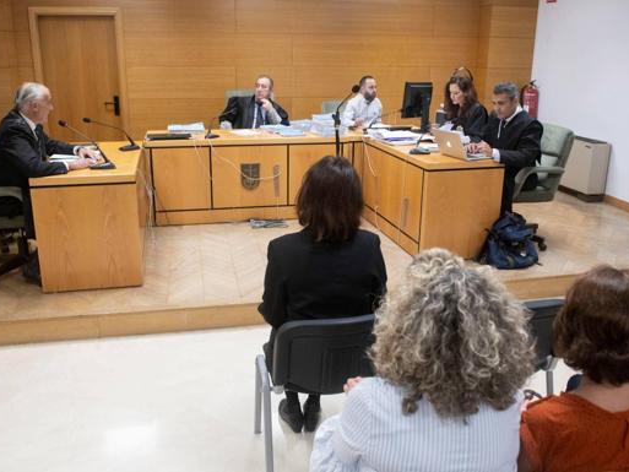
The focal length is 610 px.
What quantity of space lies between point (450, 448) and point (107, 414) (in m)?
1.94

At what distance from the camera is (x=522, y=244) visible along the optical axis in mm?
4145

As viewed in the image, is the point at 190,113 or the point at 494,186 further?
the point at 190,113

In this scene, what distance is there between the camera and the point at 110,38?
21.0ft

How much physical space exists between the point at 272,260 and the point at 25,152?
208 cm

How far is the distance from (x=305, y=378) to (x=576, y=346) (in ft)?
3.15

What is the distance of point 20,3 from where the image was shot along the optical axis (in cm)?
604

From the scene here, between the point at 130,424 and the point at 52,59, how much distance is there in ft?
16.2

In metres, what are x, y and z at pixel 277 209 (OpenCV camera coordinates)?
(-0.31, -0.23, 5.17)

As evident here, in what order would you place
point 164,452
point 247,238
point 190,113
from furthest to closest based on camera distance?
point 190,113, point 247,238, point 164,452

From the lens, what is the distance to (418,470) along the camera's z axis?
1212 mm

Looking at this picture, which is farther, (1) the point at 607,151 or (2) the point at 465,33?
(2) the point at 465,33

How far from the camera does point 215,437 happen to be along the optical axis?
2.56 metres

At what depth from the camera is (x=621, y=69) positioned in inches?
228

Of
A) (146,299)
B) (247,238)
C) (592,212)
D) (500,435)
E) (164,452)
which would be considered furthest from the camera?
(592,212)

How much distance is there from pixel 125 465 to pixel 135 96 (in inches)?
195

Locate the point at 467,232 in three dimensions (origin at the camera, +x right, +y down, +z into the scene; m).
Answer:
(1.04, -0.03, 4.18)

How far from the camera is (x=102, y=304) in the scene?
3489 mm

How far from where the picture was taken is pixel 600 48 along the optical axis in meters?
6.04

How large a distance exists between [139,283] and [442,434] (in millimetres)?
2869

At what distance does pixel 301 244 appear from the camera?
2066 mm

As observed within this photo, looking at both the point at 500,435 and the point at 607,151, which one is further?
the point at 607,151

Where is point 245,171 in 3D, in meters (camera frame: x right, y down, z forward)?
(-0.56, -0.53, 5.00)
